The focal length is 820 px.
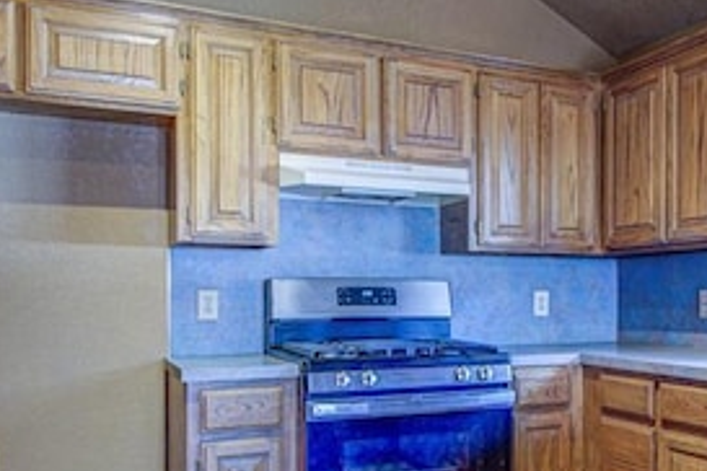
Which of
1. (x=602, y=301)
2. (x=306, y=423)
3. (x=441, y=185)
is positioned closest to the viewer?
(x=306, y=423)

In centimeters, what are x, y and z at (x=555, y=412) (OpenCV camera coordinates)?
(80, 71, 317)

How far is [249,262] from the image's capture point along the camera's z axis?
11.6ft

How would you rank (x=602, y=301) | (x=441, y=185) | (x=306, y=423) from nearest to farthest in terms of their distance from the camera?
(x=306, y=423) < (x=441, y=185) < (x=602, y=301)

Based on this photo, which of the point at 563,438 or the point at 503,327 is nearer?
the point at 563,438

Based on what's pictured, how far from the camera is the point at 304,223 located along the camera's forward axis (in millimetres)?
3589

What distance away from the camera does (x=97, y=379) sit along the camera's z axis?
3336mm

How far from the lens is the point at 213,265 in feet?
11.4

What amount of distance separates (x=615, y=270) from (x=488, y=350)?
123cm

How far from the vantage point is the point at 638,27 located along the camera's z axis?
12.3 feet

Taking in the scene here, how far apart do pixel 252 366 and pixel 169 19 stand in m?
1.26

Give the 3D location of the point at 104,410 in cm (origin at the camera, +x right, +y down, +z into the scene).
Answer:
(-91, 67, 334)

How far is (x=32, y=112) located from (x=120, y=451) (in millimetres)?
1281

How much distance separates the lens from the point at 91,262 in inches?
132

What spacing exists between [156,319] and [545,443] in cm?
159

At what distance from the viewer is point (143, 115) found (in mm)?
3238

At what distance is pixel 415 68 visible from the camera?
3.45 meters

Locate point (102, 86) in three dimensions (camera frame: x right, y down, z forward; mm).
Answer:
(-822, -492, 3124)

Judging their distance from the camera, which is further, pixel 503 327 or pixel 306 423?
pixel 503 327

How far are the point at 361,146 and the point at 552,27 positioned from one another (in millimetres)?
1314

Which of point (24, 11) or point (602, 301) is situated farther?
point (602, 301)

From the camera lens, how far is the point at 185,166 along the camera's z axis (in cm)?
318

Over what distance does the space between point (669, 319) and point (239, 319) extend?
190 cm
